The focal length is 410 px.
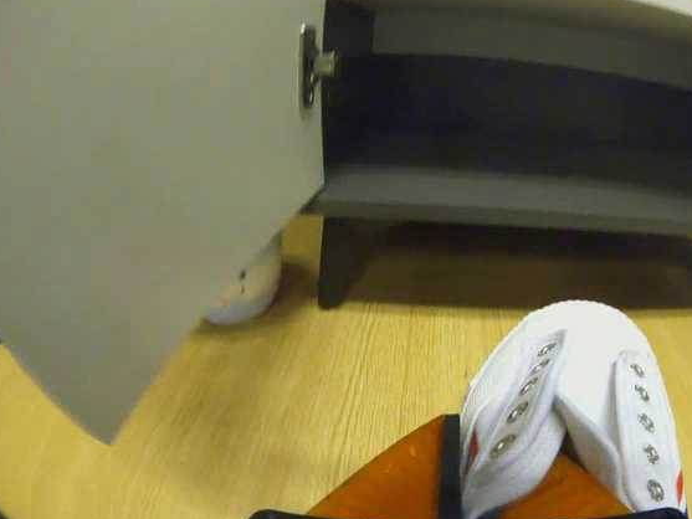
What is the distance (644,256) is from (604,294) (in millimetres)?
109

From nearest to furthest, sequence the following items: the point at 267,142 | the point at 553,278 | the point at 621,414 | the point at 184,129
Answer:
the point at 621,414
the point at 184,129
the point at 267,142
the point at 553,278

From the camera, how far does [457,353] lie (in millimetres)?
292

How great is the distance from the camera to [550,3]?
245mm

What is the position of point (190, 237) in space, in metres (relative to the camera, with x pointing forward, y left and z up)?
(0.160, 0.067, 0.009)

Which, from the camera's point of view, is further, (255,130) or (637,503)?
(255,130)

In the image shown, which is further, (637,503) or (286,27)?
(286,27)

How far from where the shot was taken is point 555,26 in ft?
1.168

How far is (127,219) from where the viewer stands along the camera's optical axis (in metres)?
0.123

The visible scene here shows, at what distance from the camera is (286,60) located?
20.1 cm

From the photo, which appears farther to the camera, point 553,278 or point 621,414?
point 553,278

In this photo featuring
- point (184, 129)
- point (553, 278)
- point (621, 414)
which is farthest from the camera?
point (553, 278)

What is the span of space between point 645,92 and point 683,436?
1.565ft

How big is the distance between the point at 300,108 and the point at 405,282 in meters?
0.215

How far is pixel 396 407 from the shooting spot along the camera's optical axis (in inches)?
10.14

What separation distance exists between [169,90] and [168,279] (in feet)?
0.263

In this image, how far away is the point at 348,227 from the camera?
0.339 m

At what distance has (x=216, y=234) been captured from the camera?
179 millimetres

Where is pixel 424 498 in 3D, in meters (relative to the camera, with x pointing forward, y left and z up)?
(0.082, -0.014, -0.068)

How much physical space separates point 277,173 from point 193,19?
11.8 cm

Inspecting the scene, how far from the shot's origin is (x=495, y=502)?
3.02 inches

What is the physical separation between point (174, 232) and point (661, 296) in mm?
407

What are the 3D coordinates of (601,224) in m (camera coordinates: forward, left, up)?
(0.247, -0.186, 0.029)
